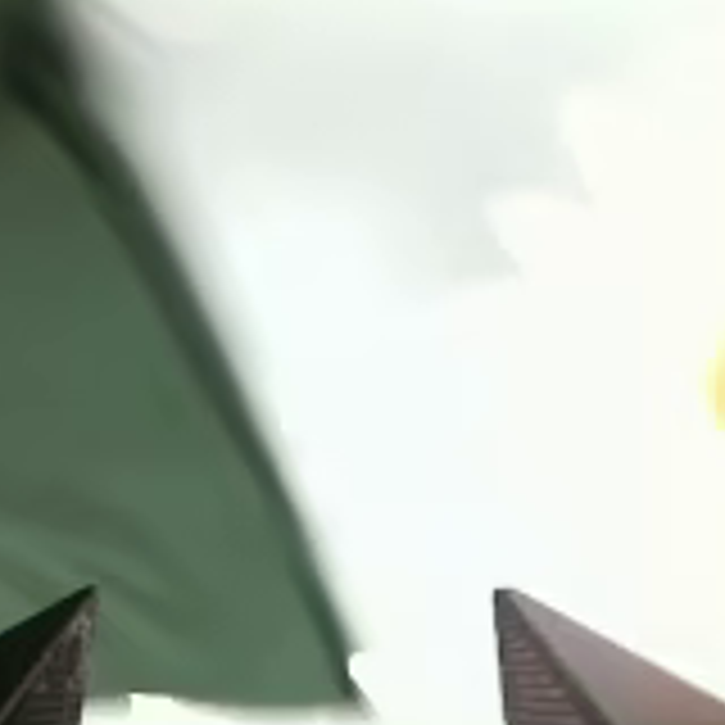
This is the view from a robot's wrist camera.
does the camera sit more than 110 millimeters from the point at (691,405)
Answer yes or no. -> Yes.
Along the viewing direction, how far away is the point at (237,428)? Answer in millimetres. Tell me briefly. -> Close to 259 millimeters.
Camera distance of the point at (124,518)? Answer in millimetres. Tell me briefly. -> Approximately 290 millimeters.
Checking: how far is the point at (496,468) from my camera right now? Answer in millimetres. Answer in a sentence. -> I'd say 237 millimeters.
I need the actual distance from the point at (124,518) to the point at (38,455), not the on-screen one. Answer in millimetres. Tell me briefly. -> 31 millimeters or so.
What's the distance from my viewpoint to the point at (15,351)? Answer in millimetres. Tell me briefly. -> Estimated at 276 millimeters.
